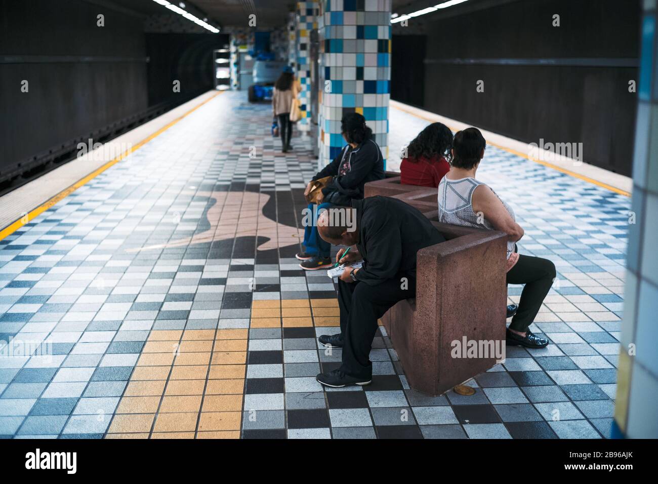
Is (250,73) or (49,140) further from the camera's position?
(250,73)

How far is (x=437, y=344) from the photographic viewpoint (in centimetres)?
353

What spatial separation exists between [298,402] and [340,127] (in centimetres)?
492

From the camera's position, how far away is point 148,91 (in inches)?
1065

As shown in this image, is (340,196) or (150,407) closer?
(150,407)

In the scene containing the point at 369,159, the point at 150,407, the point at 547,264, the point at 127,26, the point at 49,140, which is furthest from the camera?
the point at 127,26

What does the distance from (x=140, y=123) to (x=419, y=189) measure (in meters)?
19.9

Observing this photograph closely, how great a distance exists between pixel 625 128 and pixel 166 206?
7.12m

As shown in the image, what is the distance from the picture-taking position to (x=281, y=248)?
259 inches

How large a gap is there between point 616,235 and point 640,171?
514 cm

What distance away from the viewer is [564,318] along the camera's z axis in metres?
4.74

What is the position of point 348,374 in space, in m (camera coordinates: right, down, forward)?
(0.11, 0.73, 3.68)

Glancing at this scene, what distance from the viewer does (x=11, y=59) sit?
10742 millimetres

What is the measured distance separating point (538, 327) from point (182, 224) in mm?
4342

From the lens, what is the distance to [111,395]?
3.59 m

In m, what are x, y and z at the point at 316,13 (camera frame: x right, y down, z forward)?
(-0.28, -4.87, 14.26)

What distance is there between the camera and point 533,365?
3988mm

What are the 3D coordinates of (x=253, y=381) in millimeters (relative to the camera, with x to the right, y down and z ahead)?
(-424, 787, 3770)

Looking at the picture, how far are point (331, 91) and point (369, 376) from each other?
4.73 m

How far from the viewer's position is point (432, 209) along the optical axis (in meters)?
4.43

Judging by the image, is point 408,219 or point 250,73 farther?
point 250,73

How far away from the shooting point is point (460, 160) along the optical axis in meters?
3.82

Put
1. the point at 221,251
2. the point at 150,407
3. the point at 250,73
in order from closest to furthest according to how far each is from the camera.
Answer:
the point at 150,407 → the point at 221,251 → the point at 250,73
